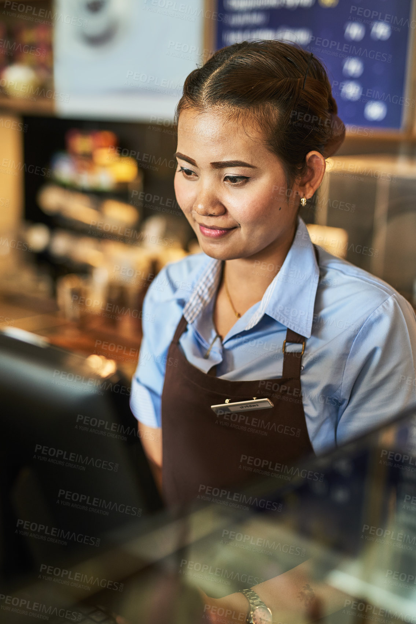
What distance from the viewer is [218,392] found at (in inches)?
35.4

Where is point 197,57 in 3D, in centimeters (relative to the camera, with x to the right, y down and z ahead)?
(-4, -95, 205)

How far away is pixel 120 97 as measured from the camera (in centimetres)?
231

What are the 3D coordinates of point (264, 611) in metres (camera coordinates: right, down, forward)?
(0.06, 0.30, 0.56)

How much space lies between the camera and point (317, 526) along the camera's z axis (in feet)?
1.89

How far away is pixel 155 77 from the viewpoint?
2151 millimetres

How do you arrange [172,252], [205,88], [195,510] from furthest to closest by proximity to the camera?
1. [172,252]
2. [205,88]
3. [195,510]

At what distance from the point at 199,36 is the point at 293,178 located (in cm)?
153

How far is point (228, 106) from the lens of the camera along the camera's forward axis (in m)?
0.71

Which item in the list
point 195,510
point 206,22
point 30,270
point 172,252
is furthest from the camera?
point 30,270

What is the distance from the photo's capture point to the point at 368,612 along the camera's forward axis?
555mm

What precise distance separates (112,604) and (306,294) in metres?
0.51

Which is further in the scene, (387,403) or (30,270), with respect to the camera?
(30,270)

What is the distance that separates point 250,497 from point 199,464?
46 cm

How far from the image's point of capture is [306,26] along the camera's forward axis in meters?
1.77

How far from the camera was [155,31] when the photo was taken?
212cm

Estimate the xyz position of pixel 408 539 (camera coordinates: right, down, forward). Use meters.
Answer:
(0.21, 0.24, 0.57)

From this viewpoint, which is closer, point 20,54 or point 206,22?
point 206,22

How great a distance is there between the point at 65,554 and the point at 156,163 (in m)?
2.20

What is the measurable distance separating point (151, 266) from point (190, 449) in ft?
5.24

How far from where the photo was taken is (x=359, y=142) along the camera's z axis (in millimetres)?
1810

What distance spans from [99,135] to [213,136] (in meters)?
2.23

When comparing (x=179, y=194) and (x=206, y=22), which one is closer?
(x=179, y=194)
